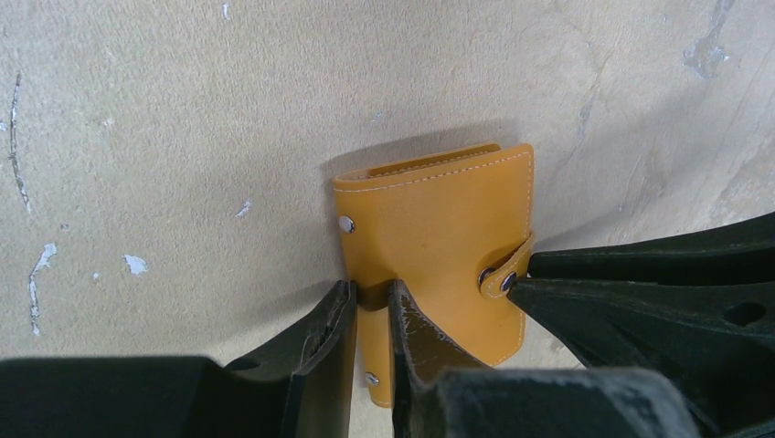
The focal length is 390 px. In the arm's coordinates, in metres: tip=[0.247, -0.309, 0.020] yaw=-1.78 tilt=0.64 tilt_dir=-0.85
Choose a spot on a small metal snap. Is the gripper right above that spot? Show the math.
Small metal snap: at (345, 223)
Where the gripper would land: (372, 289)
Error right in the image ≈ -0.009 m
Error up in the image ≈ 0.027 m
Image right, in the arm's axes = (cos(yaw), sin(yaw)) = (cos(-1.78), sin(-1.78)) = (-0.208, -0.978)
Image up, in the arm's axes = (-sin(yaw), cos(yaw)) = (0.978, -0.208)
Move = error right · image right + error up · image up = -0.009 · (-0.208, -0.978) + 0.027 · (0.978, -0.208) = (0.028, 0.003) m
Target = tip + move = (0.247, -0.309) + (0.028, 0.003) = (0.275, -0.306) m
Distance to move = √(0.028² + 0.003²) = 0.028 m
Lined up (within 0.02 m)? 0.028 ≥ 0.02, so no
